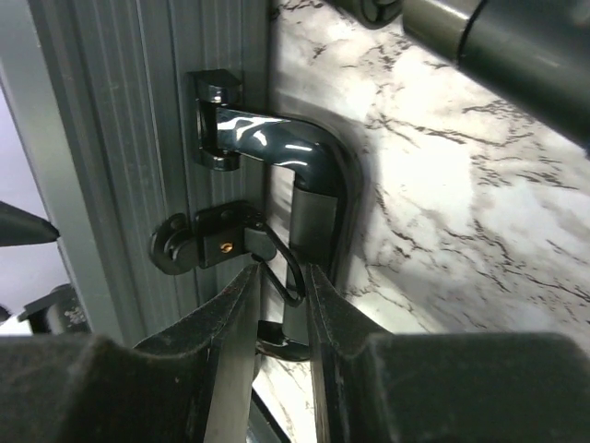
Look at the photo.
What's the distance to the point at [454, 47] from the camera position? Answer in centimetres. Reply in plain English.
The z-distance from the camera to the point at [454, 47] is 7.9 cm.
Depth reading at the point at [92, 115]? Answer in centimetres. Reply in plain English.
In camera coordinates, the point at [92, 115] has a depth of 12.1 cm.
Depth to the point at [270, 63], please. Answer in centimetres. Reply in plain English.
The range from the camera to the point at [270, 63] is 16.7 cm.
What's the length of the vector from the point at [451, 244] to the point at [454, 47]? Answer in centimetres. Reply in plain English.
The straight-line distance between the point at [451, 244] and the point at [454, 47] is 6.4 cm.
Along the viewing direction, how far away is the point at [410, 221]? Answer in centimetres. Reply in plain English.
The scene depth at the point at [410, 221] is 13.1 cm.
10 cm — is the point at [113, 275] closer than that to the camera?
Nope
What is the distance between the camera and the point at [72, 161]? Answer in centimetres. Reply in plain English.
In this image, the depth of the point at [72, 161] is roughly 12.4 cm.
